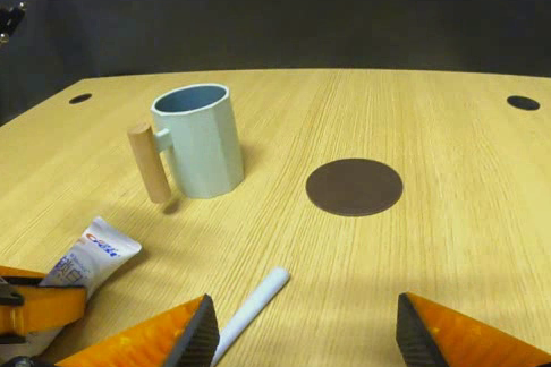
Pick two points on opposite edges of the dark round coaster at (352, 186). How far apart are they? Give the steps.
Actual size ~ 9.0 cm
Edges: (306, 187), (401, 187)
Apparent size = 401 - 306 = 95 px
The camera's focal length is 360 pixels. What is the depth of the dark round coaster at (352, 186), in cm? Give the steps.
Distance = focal length * actual size / apparent size = 360 * 9.0 / 95 = 34.1 cm
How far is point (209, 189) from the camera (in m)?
0.336
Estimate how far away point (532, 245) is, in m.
0.241
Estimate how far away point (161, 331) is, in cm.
10.9
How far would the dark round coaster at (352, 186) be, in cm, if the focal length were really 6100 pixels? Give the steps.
Distance = focal length * actual size / apparent size = 6100 * 9.0 / 95 = 577.9 cm
